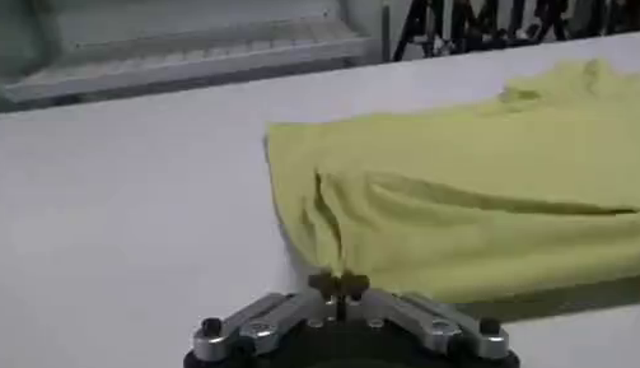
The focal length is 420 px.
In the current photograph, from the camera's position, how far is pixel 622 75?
1.664 feet

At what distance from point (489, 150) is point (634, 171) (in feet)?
0.344

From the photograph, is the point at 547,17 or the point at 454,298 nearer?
the point at 454,298

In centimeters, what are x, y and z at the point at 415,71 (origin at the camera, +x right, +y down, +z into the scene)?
(13.5, -15.9, 59.7)

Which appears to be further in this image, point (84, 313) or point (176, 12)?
point (176, 12)

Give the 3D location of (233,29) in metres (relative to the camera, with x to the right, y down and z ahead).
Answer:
(-0.270, -0.480, 1.297)

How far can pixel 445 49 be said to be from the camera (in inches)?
46.54

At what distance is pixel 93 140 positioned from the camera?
19.05 inches

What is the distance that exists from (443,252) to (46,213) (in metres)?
0.324

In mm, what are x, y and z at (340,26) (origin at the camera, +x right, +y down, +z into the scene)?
(59, -461, 1220)

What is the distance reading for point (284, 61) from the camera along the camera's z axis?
1045mm

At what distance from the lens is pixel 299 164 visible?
37.8cm

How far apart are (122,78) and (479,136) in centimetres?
90.8

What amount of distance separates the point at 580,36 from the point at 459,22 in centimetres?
58.4

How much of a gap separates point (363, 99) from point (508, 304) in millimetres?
343

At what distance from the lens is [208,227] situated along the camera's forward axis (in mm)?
315

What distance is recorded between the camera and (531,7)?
1.370 metres

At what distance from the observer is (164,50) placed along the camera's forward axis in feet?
3.817

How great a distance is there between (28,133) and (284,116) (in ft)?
1.079

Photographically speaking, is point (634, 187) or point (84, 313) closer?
point (84, 313)

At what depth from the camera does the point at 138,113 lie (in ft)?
1.798

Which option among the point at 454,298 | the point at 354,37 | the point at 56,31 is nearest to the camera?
the point at 454,298

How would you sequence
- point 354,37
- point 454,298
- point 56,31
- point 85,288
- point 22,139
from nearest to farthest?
1. point 454,298
2. point 85,288
3. point 22,139
4. point 354,37
5. point 56,31
